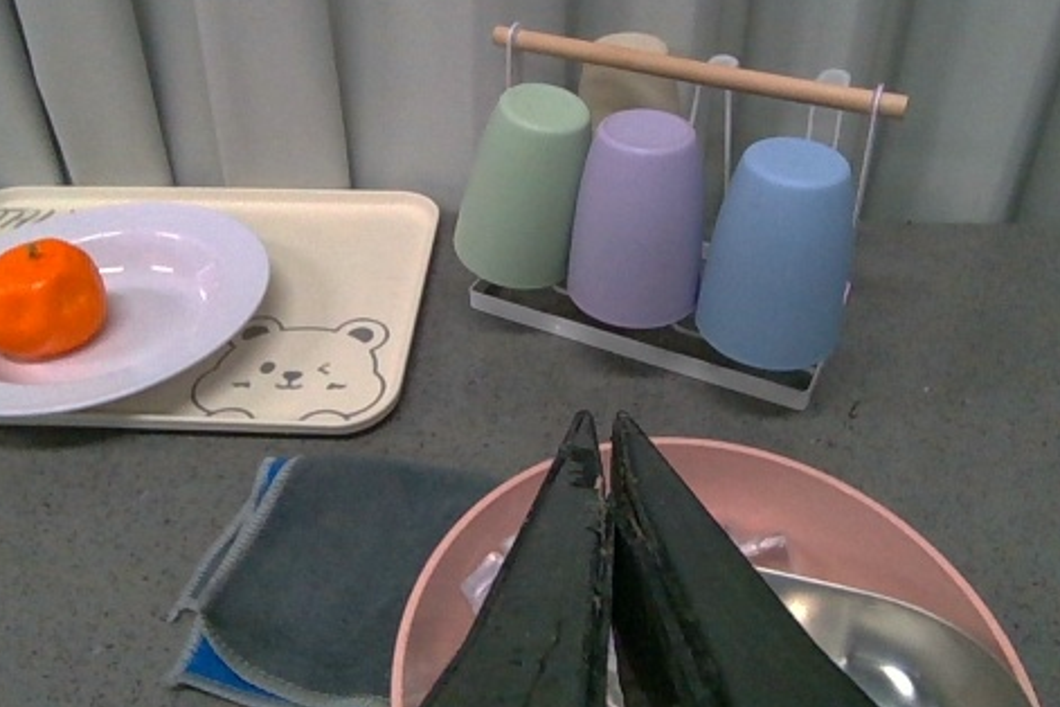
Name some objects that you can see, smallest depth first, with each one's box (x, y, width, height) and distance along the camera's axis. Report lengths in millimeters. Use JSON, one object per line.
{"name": "blue cup", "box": [695, 137, 160, 235], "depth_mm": 445}
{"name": "purple cup", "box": [567, 108, 137, 221], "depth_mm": 485}
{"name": "green cup", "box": [455, 83, 137, 205], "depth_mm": 516}
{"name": "cup drying rack", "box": [470, 23, 439, 387], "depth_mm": 548}
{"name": "beige cup", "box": [578, 32, 104, 96], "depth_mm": 580}

